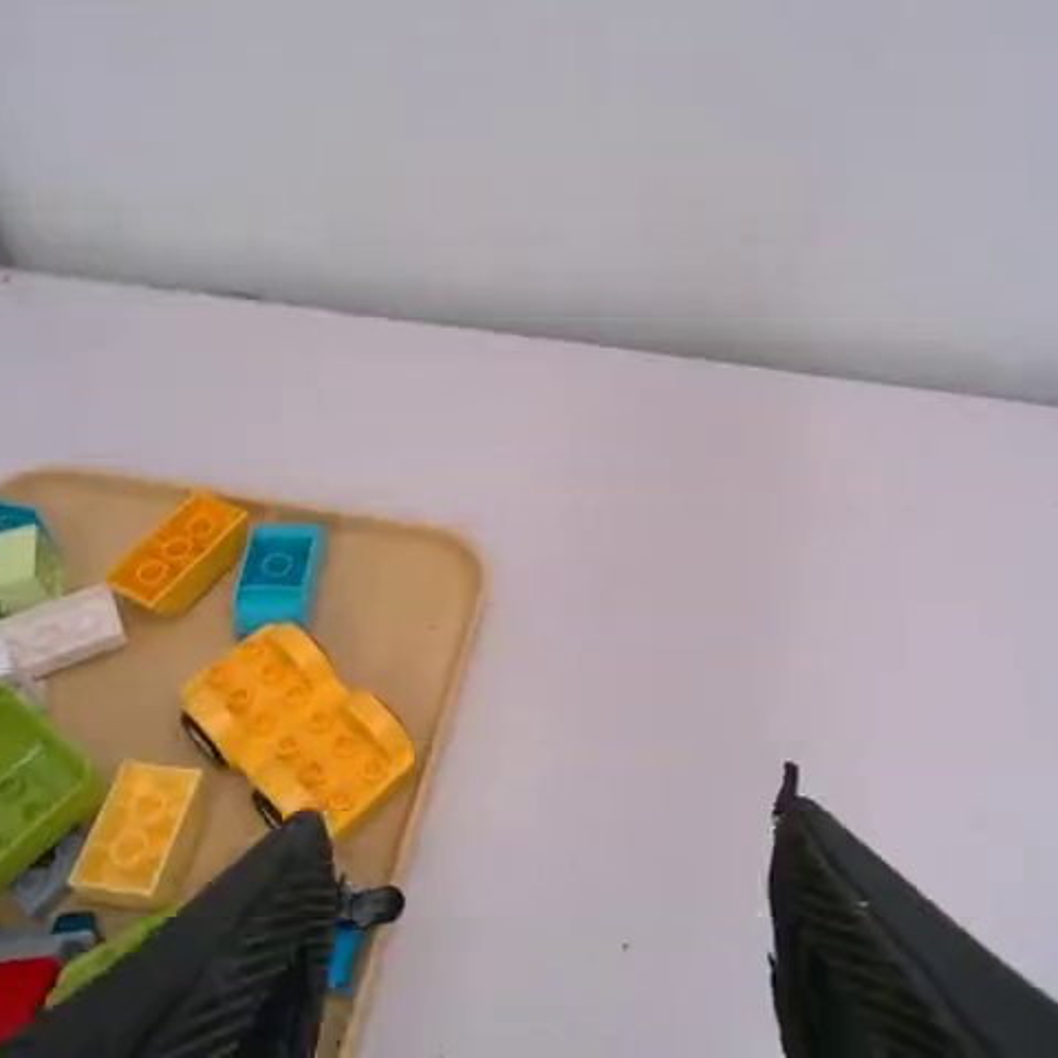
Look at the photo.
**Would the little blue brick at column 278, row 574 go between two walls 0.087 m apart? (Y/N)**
Y.

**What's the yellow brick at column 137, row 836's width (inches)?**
Best guess: 1.5 in.

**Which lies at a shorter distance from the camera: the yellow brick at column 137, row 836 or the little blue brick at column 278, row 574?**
The yellow brick is in front.

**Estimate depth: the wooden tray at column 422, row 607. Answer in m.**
0.411 m, roughly.

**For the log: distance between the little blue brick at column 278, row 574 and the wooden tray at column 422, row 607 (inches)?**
Best guess: 2.7 in.

